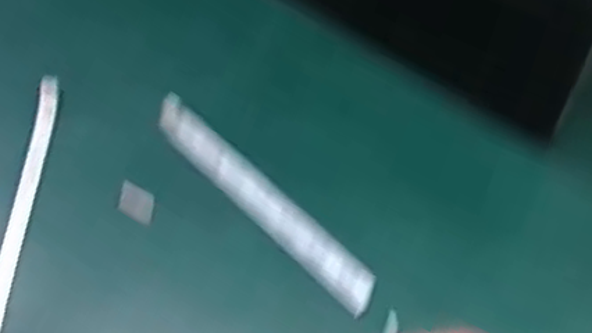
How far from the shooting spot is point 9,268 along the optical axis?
28.0 cm

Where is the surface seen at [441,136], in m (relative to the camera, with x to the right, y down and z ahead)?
(0.046, -0.010, 0.302)

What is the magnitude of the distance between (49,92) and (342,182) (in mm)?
101

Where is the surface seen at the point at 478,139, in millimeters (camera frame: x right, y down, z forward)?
(58, -9, 302)

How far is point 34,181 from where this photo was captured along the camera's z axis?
0.295m

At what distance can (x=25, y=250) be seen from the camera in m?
0.283

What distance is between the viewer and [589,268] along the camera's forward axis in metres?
0.277

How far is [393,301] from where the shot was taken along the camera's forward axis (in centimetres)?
27.2

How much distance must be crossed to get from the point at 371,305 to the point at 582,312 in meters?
0.060

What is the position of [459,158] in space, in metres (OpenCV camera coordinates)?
(0.051, -0.002, 0.297)

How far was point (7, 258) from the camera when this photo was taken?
28.0cm

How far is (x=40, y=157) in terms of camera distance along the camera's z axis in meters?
0.299

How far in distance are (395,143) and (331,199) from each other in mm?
30

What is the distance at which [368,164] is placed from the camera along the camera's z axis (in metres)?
0.296

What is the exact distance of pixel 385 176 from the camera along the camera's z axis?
0.294 meters

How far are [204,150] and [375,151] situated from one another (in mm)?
54

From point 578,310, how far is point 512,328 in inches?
0.78
